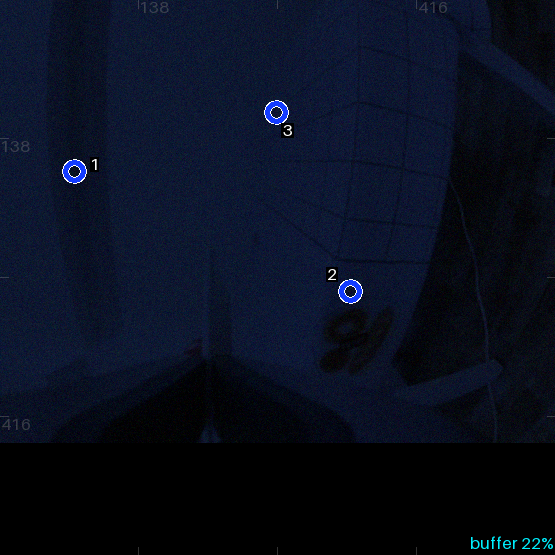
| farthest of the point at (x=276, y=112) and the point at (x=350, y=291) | The point at (x=276, y=112). |
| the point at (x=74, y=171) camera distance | 50.2 cm. |
